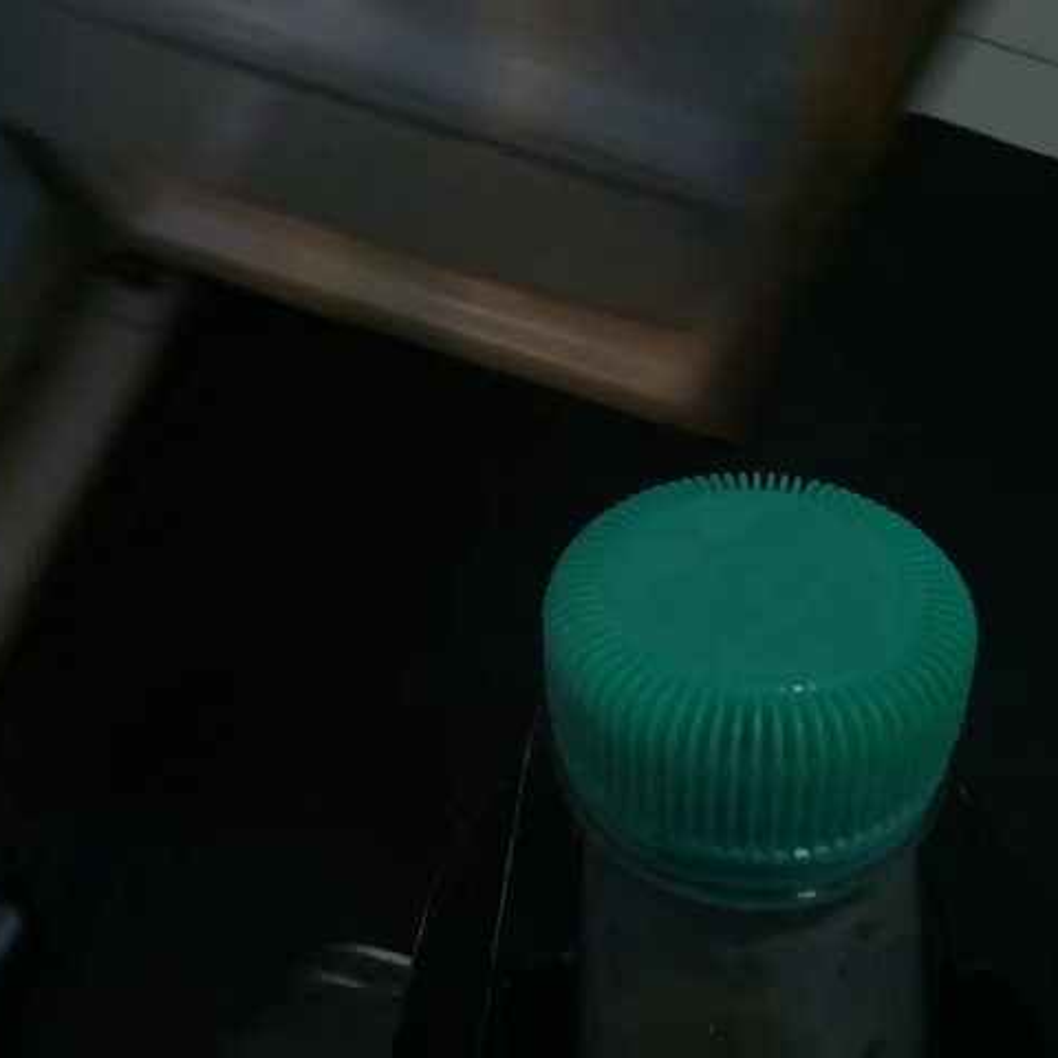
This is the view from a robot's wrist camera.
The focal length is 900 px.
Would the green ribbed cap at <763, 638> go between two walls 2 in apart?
yes
